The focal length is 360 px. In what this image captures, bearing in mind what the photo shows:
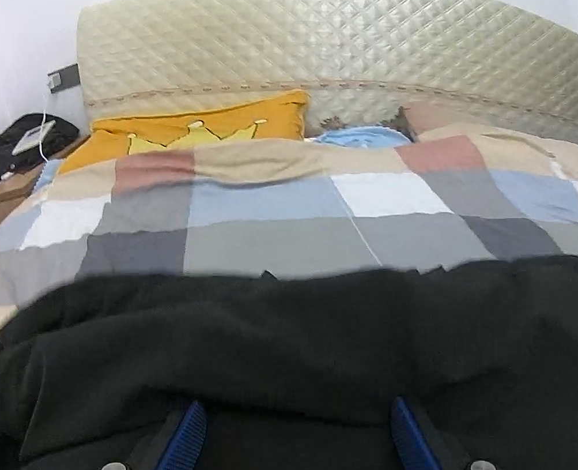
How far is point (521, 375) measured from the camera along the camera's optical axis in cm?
11.4

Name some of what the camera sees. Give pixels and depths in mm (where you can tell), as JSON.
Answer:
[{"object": "large black garment", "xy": [305, 331]}, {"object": "quilted cream headboard", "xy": [334, 36], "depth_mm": 886}, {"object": "yellow pillow", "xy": [190, 128], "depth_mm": 817}, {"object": "checked quilt", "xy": [392, 197], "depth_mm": 616}]

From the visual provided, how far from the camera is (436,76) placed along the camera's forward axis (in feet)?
2.996

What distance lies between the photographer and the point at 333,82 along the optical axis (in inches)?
37.34

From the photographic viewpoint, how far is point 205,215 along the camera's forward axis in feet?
1.927

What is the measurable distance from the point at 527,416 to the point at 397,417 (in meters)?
0.058

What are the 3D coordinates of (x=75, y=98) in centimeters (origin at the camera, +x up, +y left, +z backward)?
(54.0, 77.0, -106.6)

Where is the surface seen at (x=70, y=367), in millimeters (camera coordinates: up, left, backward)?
(-46, 85, -110)

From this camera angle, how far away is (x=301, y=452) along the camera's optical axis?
3.89 inches

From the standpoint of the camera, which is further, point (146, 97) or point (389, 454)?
point (146, 97)

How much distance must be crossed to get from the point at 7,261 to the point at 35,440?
59.0 centimetres

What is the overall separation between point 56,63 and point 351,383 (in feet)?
4.664

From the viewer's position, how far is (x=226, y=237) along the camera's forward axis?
0.530 metres

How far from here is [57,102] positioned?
106.8cm

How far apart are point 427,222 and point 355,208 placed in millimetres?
122

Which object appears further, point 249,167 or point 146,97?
point 146,97

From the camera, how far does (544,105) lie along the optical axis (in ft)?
2.935

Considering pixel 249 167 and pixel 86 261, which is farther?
pixel 249 167
